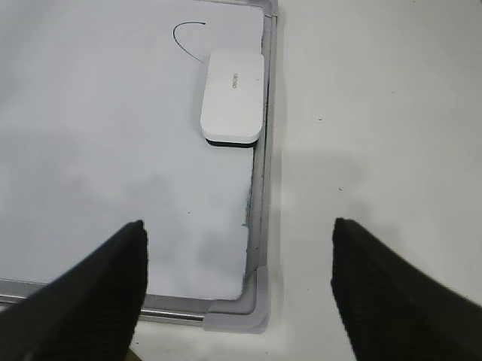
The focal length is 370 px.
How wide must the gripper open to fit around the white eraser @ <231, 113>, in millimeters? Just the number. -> 61
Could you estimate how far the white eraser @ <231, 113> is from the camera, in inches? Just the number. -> 14.5
